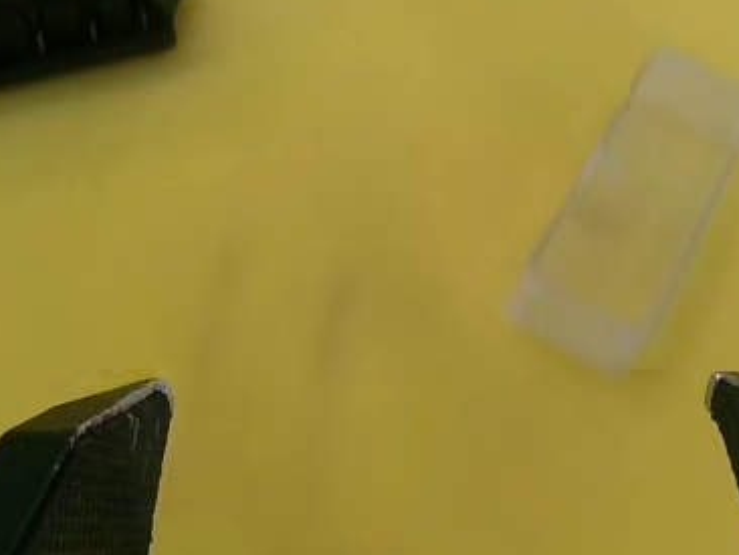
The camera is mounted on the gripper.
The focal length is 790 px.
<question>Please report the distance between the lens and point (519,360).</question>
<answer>0.192m</answer>
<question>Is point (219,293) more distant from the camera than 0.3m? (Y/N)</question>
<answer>N</answer>
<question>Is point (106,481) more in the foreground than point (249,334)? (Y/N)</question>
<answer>Y</answer>
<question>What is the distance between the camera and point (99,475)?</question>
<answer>0.077m</answer>
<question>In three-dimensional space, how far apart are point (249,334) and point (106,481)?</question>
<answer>0.112m</answer>
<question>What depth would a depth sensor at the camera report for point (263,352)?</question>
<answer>0.188m</answer>
